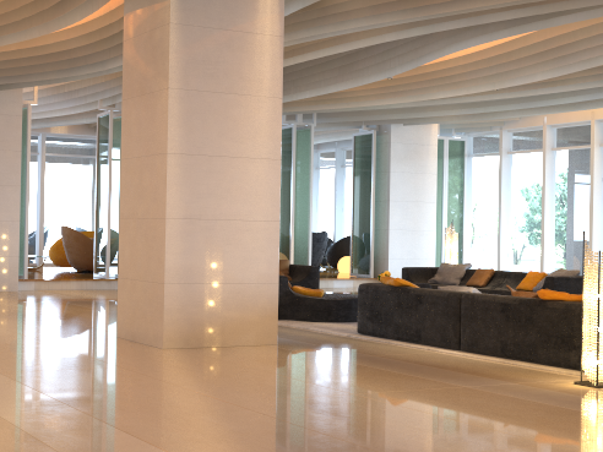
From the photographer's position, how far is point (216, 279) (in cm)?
1065

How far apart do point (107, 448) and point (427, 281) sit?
13487mm

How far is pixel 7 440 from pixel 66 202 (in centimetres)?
2236

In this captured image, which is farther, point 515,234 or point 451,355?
point 515,234

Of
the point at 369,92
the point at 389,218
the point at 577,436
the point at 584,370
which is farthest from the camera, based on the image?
the point at 389,218

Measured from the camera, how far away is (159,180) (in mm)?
10527

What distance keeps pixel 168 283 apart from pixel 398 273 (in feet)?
44.1

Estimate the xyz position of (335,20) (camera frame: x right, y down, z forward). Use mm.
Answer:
(389, -2382, 12567)

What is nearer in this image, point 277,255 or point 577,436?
point 577,436

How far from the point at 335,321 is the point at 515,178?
1120cm

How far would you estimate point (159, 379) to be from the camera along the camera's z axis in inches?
326

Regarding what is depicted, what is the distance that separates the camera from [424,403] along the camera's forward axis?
289 inches

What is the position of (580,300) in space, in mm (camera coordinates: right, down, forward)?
(2399, 643, 9372)

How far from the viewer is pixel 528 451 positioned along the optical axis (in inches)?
228

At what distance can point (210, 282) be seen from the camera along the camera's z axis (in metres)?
10.6

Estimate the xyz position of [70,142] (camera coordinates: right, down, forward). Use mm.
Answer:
(-5890, -2125, 27659)

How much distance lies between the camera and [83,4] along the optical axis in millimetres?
12197

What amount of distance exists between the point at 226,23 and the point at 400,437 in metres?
5.75

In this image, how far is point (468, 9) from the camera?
11.5 meters

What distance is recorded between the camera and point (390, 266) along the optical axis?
23312 millimetres

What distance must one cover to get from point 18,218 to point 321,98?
19.6 feet

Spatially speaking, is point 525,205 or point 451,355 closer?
point 451,355

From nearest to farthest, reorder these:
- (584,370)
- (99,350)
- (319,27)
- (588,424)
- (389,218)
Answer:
(588,424), (584,370), (99,350), (319,27), (389,218)
